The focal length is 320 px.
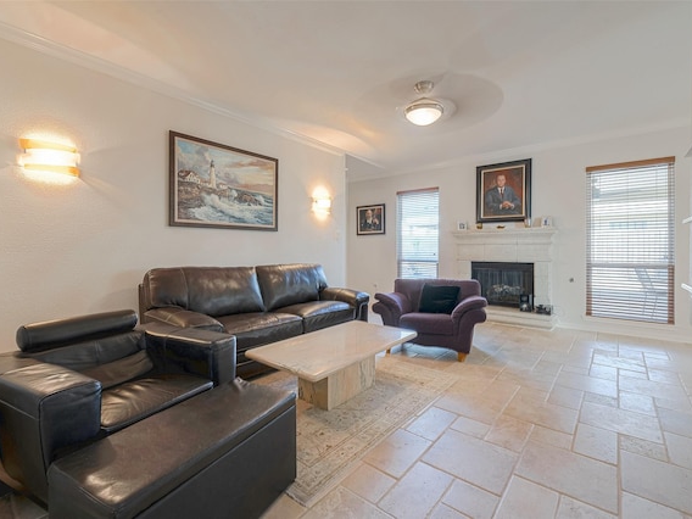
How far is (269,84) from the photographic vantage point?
125 inches

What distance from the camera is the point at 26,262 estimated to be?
2.55m

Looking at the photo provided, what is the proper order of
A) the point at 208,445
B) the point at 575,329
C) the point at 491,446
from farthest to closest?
1. the point at 575,329
2. the point at 491,446
3. the point at 208,445

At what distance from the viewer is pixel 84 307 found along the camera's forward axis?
2840 millimetres

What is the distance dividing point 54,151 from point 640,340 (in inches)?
254

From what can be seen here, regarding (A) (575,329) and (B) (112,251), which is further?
(A) (575,329)

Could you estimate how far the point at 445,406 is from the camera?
2.40 m

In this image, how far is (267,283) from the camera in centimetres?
379

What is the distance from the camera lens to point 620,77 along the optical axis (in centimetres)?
292

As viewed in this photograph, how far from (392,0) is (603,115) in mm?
3257

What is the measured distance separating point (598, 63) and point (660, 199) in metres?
2.51

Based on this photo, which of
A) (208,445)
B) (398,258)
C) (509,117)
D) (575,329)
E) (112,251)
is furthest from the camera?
(398,258)

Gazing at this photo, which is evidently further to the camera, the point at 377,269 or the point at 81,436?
the point at 377,269

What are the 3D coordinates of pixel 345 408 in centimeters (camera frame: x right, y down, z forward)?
(0, 111, 238)

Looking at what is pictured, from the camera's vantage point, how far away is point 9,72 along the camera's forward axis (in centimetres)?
246

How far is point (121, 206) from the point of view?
304 cm

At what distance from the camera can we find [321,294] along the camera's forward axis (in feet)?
14.1

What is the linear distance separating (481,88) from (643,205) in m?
2.98

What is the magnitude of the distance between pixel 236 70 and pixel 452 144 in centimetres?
328

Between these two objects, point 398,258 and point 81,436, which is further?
point 398,258

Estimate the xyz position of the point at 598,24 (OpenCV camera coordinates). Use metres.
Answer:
(1.80, -1.67, 2.23)

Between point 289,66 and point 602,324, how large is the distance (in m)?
5.14

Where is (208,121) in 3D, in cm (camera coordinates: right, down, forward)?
(-153, -155, 365)
